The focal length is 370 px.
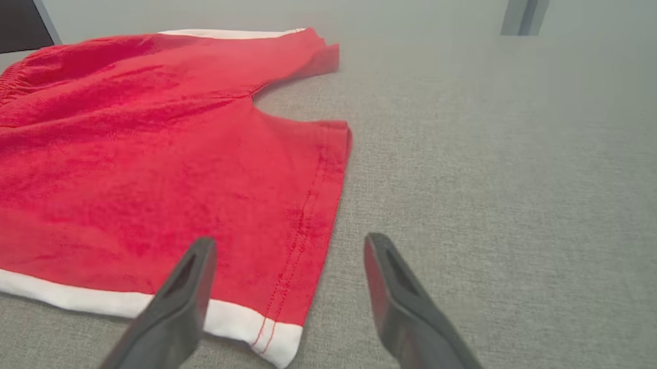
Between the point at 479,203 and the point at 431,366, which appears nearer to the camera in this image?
the point at 431,366

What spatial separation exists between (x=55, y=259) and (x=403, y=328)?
0.190 metres

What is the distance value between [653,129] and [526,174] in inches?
4.46

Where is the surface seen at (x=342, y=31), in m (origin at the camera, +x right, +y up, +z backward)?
(0.025, 0.295, -0.747)

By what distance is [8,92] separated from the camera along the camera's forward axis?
28.5 cm

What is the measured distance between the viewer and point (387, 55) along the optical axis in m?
0.375

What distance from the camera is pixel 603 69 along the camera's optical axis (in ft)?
1.121

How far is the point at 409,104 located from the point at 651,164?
0.152 m

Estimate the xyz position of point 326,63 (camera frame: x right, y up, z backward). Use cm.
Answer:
(-0.3, 10.6, -33.8)

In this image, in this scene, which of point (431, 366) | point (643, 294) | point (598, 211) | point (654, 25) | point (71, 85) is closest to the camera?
point (431, 366)

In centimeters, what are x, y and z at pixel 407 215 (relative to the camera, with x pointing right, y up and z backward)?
(4.2, -1.7, -20.7)

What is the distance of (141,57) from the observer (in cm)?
33.3

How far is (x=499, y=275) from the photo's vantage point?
0.181 metres

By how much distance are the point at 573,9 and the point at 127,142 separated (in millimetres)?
749

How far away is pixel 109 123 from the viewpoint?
25.5cm

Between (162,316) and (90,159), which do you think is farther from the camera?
(90,159)

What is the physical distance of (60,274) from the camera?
173mm

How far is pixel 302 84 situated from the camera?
12.72 inches

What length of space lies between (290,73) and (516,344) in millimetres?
255

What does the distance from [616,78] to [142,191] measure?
0.375 meters

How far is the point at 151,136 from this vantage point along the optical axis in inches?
10.07

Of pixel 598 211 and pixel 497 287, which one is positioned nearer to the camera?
pixel 497 287

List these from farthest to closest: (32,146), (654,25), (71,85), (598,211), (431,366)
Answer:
(654,25), (71,85), (32,146), (598,211), (431,366)
